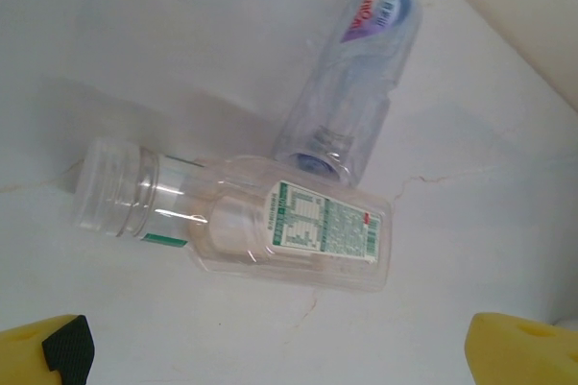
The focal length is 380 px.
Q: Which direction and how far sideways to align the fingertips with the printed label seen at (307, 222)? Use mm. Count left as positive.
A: -15
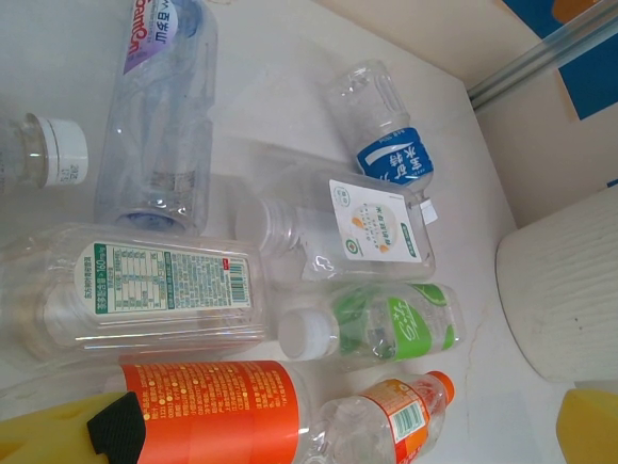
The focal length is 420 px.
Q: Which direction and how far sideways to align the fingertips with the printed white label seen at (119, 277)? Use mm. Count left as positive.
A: 92
